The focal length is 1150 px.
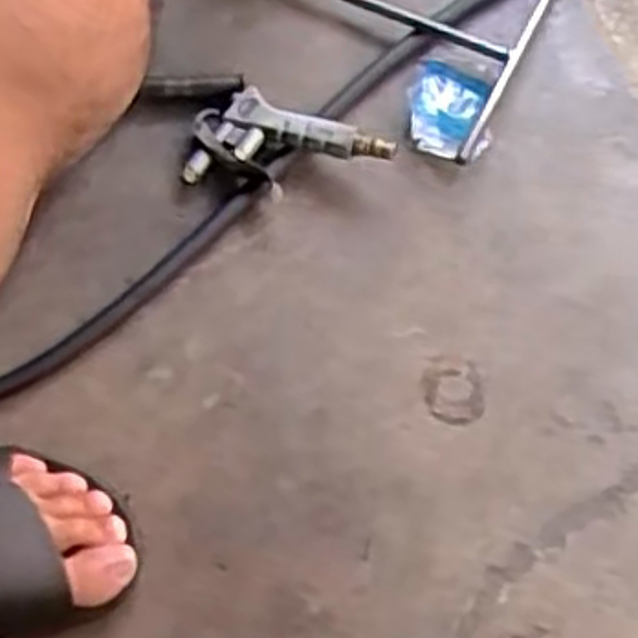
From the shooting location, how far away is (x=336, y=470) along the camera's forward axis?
2.232ft

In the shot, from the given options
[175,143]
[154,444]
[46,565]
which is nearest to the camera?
[46,565]

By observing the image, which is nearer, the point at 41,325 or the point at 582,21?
the point at 41,325

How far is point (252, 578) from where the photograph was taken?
65.4cm

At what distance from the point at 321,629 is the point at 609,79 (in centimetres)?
42.7

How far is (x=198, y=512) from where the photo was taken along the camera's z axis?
0.667 metres

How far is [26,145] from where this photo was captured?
1.119 feet

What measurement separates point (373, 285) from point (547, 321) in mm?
112

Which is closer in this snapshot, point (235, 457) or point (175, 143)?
point (235, 457)

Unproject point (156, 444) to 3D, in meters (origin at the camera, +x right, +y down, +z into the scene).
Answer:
(-0.096, 0.074, 0.680)

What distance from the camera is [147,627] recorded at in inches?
25.23

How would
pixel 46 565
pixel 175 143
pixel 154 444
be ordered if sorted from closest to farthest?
pixel 46 565, pixel 154 444, pixel 175 143

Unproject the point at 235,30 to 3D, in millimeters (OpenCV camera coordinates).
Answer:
(-60, -208, 817)

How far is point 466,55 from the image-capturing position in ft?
2.566

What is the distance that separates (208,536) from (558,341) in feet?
0.809

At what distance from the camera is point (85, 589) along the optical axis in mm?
616

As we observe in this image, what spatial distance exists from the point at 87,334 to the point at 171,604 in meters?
0.170

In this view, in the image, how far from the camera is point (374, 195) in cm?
75.1

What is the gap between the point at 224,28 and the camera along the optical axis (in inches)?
32.19

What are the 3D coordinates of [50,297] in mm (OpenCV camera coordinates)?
(-167, -13, 712)

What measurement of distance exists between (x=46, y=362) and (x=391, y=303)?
0.216 m

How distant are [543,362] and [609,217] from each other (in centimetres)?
11.9
